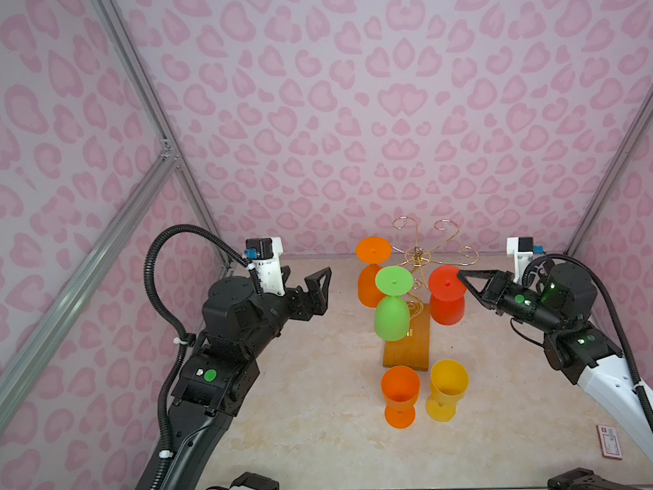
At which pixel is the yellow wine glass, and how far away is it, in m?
(448, 381), 0.835 m
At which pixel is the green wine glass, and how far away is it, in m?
(393, 313), 0.762 m
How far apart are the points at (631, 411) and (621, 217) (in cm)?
74.7
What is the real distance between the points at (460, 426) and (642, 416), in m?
0.464
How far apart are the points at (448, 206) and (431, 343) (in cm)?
42.6
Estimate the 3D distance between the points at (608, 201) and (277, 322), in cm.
102.2
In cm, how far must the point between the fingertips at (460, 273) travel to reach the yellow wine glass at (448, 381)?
27.8
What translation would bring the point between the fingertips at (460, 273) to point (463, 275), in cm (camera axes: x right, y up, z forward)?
0.6, -0.4, -0.8
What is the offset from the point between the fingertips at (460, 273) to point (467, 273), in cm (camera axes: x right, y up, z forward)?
1.2, 0.0, -1.1
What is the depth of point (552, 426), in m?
0.870
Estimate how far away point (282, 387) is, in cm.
93.3
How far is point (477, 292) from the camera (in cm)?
66.5
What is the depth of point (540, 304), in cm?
60.7
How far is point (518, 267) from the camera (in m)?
0.642
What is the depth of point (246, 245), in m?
0.537
